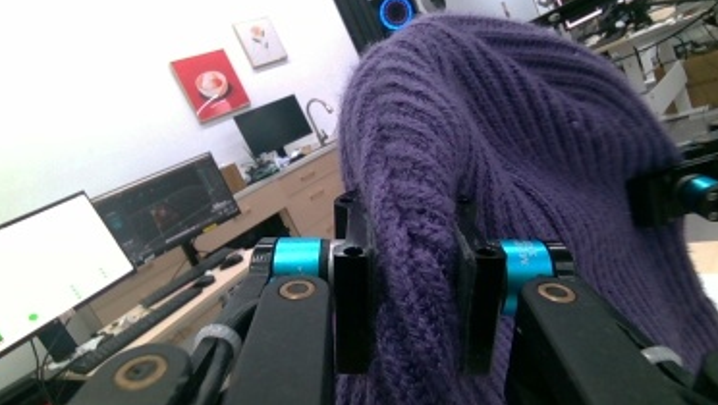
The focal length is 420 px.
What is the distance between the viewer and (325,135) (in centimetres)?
390.0

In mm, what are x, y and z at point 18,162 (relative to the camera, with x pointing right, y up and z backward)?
(-2061, 239, -2528)

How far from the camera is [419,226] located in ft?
0.29

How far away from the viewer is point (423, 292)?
0.279 ft

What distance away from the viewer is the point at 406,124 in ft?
0.32

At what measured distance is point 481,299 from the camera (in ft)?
0.27

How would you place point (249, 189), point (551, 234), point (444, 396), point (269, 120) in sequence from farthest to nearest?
point (269, 120), point (249, 189), point (551, 234), point (444, 396)

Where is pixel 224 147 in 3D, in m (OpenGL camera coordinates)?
(-1.074, 0.440, -3.362)

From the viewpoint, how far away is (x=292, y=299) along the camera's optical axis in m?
0.07

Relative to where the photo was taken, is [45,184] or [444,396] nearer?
[444,396]

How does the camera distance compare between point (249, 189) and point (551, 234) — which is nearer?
point (551, 234)

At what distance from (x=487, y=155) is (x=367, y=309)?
67 mm

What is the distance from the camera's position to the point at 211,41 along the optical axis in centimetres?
343.7

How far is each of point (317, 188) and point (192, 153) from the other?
99.8 cm

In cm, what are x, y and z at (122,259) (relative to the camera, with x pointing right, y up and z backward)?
(-90.6, -21.9, -160.1)

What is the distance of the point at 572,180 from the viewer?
0.16m

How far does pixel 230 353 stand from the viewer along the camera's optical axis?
0.217ft

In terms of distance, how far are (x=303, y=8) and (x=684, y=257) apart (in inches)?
171.72

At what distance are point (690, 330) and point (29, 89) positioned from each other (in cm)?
337.9

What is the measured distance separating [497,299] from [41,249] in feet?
5.70

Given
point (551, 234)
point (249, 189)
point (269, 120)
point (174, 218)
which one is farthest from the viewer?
point (269, 120)

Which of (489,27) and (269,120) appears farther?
(269,120)

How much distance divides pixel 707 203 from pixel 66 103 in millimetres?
3352
